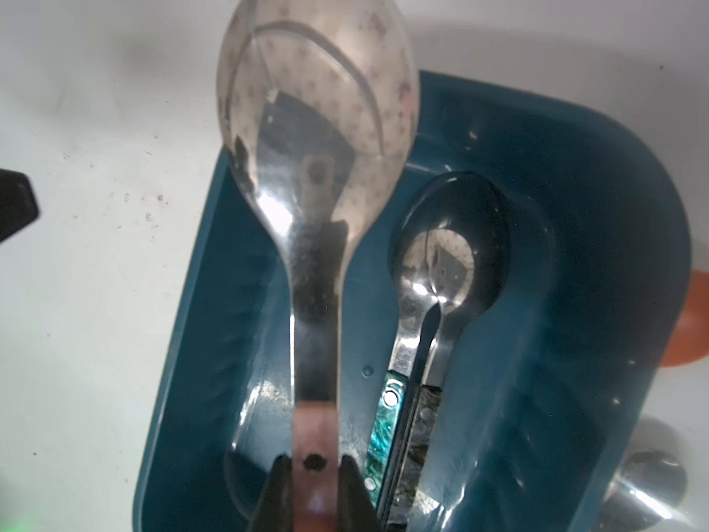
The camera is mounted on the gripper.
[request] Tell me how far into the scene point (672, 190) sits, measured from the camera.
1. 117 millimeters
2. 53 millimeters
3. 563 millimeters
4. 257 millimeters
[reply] 1
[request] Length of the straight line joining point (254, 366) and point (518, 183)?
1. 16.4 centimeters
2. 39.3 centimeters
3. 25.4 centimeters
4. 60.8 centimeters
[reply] 1
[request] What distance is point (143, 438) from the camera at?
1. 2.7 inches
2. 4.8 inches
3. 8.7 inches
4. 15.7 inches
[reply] 3
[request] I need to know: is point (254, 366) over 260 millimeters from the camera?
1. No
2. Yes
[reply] 1
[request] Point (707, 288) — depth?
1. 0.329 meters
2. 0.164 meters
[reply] 2
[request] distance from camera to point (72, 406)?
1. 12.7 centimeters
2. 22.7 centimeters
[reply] 2
